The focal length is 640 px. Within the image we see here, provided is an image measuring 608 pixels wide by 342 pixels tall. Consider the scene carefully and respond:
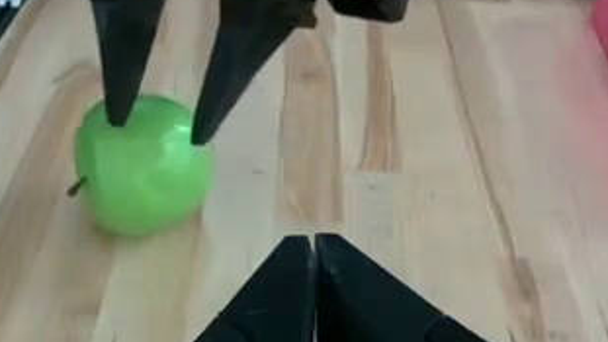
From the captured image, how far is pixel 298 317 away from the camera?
0.246ft

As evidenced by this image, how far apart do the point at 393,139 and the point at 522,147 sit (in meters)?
0.09

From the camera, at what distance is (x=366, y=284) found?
0.09 m

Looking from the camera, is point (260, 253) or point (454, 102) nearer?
point (260, 253)

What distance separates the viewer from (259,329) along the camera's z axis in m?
0.07

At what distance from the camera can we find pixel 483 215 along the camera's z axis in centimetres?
41.3

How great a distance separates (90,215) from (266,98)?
16.4 centimetres

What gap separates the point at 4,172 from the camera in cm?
39.4

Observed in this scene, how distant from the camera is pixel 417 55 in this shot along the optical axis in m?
0.54

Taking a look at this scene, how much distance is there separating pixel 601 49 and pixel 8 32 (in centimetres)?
50.9

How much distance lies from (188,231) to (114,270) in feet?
0.16

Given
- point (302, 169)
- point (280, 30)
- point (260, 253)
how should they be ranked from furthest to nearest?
1. point (302, 169)
2. point (260, 253)
3. point (280, 30)

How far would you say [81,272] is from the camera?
348 millimetres

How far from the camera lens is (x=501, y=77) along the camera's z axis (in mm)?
530

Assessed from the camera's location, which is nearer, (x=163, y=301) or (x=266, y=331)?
(x=266, y=331)

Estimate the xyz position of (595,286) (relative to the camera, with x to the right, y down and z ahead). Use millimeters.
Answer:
(169, 67, 382)

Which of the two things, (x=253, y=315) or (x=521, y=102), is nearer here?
(x=253, y=315)

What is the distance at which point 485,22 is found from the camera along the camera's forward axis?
0.59 m

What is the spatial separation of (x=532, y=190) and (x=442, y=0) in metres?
0.25

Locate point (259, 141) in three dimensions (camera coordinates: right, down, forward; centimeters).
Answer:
(-3.2, -2.0, 44.2)

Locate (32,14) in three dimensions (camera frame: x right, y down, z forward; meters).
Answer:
(-0.233, -0.134, 0.528)

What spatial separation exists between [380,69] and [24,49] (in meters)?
0.29

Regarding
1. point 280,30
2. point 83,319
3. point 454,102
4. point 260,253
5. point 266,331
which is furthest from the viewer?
point 454,102
